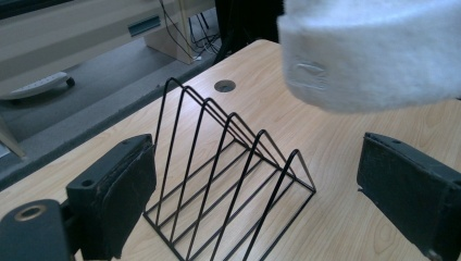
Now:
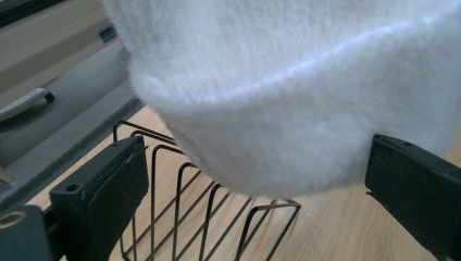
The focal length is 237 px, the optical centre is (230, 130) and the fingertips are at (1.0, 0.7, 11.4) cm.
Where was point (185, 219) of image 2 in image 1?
[220, 176]
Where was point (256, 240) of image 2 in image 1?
[281, 204]
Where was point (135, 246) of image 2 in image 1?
[160, 203]
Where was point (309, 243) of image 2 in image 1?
[322, 224]
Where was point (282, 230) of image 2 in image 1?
[299, 206]
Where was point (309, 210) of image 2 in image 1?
[324, 196]
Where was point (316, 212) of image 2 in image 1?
[331, 198]
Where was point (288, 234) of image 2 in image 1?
[304, 212]
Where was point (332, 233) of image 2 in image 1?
[344, 218]
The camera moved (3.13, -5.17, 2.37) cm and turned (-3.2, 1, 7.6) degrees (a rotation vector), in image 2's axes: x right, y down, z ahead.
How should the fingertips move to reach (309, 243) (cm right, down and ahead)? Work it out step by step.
In image 1: (322, 224)
Lens distortion: small
Corrected for the turn = (322, 224) rotated by (3.2, -1, -7.6) degrees = (326, 196)
Parallax in y = 196 - 243 = -47 px
Pixels from centre = 196 - 130 = 66 px
Depth = (focal length * move down - pixels from centre * move ahead) / parallax = (237 * (-5.17) - 66 * 2.37) / (-47) = (-1225.29 - 156.42) / (-47) = -1381.71 / (-47) = 29.4 cm
Right of the camera = (x - centre x) * depth / focal length = (309 - 230) * 29.4 / 237 = 9.8 cm
Down from the camera = (y - centre y) * depth / focal length = (243 - 130) * 29.4 / 237 = 14.0 cm
Offset = (right, down, depth) - fingertips = (9.8, 14.0, 29.4) - (1.0, 0.7, 11.4) = (8.8, 13.3, 18.0) cm
Between the fingers? no
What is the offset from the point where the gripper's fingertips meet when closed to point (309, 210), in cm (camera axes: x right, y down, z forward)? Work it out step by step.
In image 1: (324, 196)
Lens distortion: small
Corrected for the turn = (324, 196) rotated by (3.2, -1, -7.6) degrees = (325, 169)
Parallax in y = 169 - 210 = -41 px
Pixels from centre = 169 - 130 = 39 px
Depth = (focal length * move down - pixels from centre * move ahead) / parallax = (237 * (-5.17) - 39 * 2.37) / (-41) = (-1225.29 - 92.43) / (-41) = -1317.72 / (-41) = 32.1 cm
Right of the camera = (x - centre x) * depth / focal length = (309 - 230) * 32.1 / 237 = 10.7 cm
Down from the camera = (y - centre y) * depth / focal length = (210 - 130) * 32.1 / 237 = 10.8 cm
Offset = (right, down, depth) - fingertips = (10.7, 10.8, 32.1) - (1.0, 0.7, 11.4) = (9.7, 10.1, 20.7) cm
Between the fingers? no
